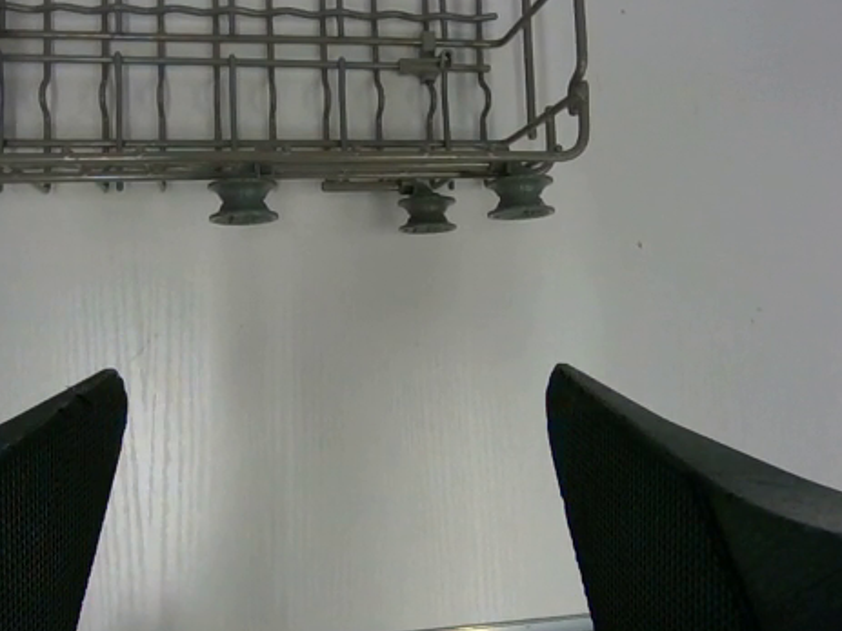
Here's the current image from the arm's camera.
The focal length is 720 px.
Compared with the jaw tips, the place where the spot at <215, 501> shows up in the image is lower.
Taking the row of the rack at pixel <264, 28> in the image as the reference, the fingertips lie below it.
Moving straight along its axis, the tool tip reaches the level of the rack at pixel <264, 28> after 27 centimetres.
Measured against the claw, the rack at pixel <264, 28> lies left.
